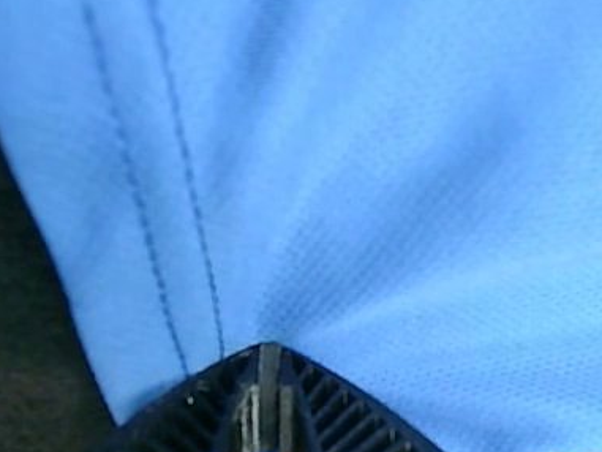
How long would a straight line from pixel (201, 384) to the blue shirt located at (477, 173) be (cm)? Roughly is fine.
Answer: 6
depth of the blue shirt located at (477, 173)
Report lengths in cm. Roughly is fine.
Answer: 12
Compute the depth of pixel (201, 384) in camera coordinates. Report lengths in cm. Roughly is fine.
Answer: 11
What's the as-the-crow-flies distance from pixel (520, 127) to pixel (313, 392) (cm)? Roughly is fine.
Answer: 6
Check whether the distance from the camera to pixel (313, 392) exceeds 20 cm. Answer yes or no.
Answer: no
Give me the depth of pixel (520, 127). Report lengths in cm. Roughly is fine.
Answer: 12
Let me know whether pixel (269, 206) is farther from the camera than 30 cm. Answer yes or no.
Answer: no
